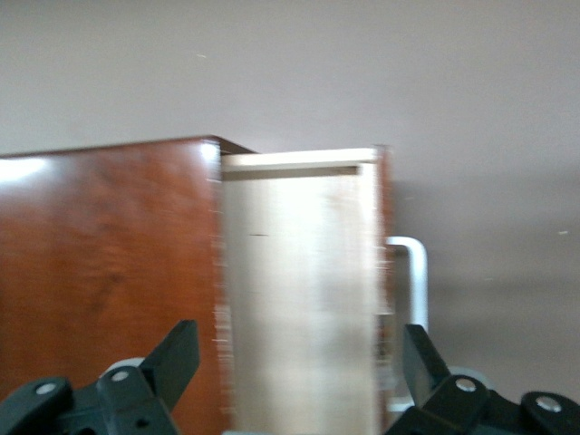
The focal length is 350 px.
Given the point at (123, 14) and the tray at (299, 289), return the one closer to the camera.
The tray at (299, 289)
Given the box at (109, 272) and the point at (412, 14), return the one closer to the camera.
The box at (109, 272)
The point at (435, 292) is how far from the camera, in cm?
45.6 centimeters
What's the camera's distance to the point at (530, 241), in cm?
42.9 centimeters
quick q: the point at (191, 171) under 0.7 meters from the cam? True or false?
True
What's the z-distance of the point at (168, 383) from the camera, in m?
0.116 meters
